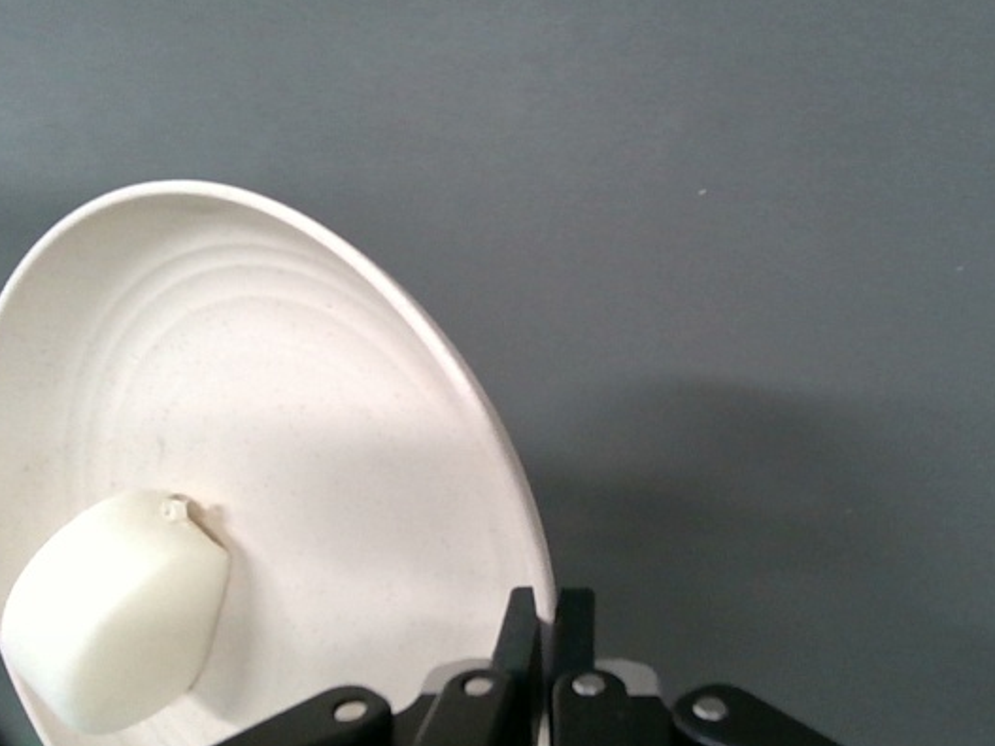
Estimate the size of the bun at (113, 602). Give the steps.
Actual size ≈ 5.2 cm
Edges: (57, 532), (185, 692)
Size in pixels = √((185 − 57)² + (692 − 532)²) = 205 px
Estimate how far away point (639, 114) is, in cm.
32.0
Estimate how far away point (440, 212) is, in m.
0.361
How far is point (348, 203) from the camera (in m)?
0.380
